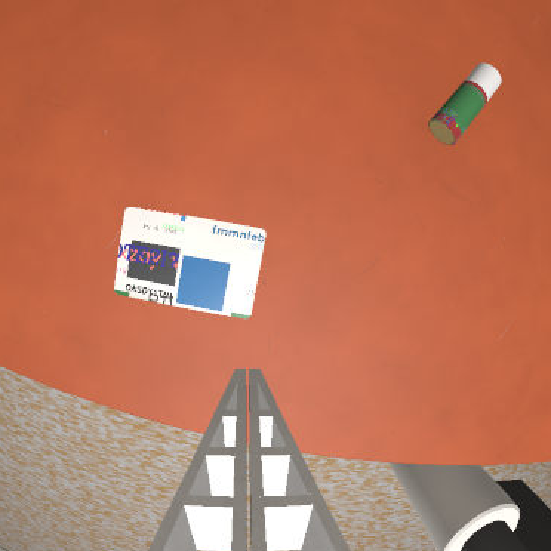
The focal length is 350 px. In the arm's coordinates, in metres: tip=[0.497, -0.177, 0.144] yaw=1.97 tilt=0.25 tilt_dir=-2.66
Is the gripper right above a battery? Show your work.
Battery: pixel (465, 104)
Where the gripper would land: (251, 313)
Gap right in the image ≈ 0.131 m
Gap up in the image ≈ 0.131 m
Image right, in the arm's axes = (cos(yaw), sin(yaw)) = (cos(1.97), sin(1.97)) = (-0.389, 0.921)
Image up, in the arm's axes = (-sin(yaw), cos(yaw)) = (-0.921, -0.389)
Move = gap right · image right + gap up · image up = 0.131 · (-0.389, 0.921) + 0.131 · (-0.921, -0.389) = (-0.172, 0.070) m
Target = tip + move = (0.497, -0.177) + (-0.172, 0.070) = (0.325, -0.107) m
Length of the move = √((-0.172)² + 0.070²) = 0.186 m
Lined up (within 0.02 m)? 0.186 ≥ 0.02, so no
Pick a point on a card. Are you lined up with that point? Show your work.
Card: pixel (188, 261)
Where the gripper would land: (251, 313)
Gap right in the image ≈ -0.036 m
Gap up in the image ≈ 0.030 m
Image right, in the arm's axes = (cos(yaw), sin(yaw)) = (cos(1.97), sin(1.97)) = (-0.389, 0.921)
Image up, in the arm's axes = (-sin(yaw), cos(yaw)) = (-0.921, -0.389)
Move = gap right · image right + gap up · image up = -0.036 · (-0.389, 0.921) + 0.030 · (-0.921, -0.389) = (-0.014, -0.045) m
Target = tip + move = (0.497, -0.177) + (-0.014, -0.045) = (0.483, -0.222) m
Length of the move = √((-0.014)² + (-0.045)²) = 0.047 m
Lined up (within 0.02 m)? 0.047 ≥ 0.02, so no
